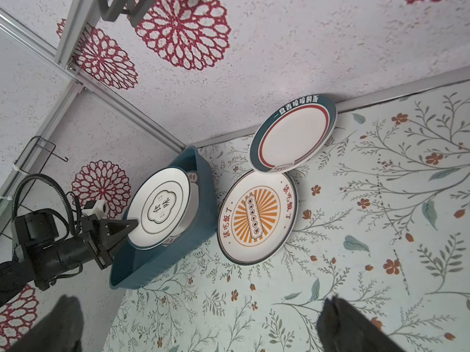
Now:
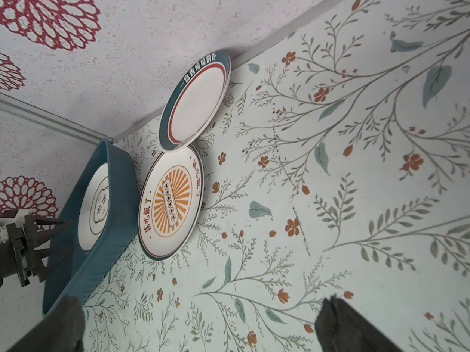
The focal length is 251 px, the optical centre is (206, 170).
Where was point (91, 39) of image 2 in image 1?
[211, 64]
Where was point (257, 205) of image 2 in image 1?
[353, 239]
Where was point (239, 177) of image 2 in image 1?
[335, 210]
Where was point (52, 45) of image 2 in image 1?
[175, 63]
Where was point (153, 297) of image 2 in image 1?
[227, 296]
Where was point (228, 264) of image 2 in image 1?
[316, 284]
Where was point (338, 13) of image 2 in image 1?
[459, 92]
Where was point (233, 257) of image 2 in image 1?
[322, 279]
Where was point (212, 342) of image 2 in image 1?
[293, 348]
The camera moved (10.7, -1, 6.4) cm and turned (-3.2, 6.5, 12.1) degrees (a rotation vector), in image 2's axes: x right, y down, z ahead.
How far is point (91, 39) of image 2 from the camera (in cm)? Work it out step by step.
Same point in image 1: (211, 64)
Lens distortion: small, but non-square pixels can throw off triangulation
Depth by eye ≈ 43.9 cm
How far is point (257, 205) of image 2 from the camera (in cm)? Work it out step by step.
Same point in image 1: (353, 239)
Lens distortion: small
With the camera's turn undone = (353, 239) rotated by (3.2, -6.5, -12.1) degrees = (325, 194)
Parallax in x = 325 - 257 = 68 px
Pixels from centre = 325 - 206 = 119 px
Depth = (focal length * move right - pixels from centre * move ahead) / parallax = (251 * 10.7 - 119 * 6.4) / 68 = (2685.7 - 761.6) / 68 = 1924.1 / 68 = 28.3 cm
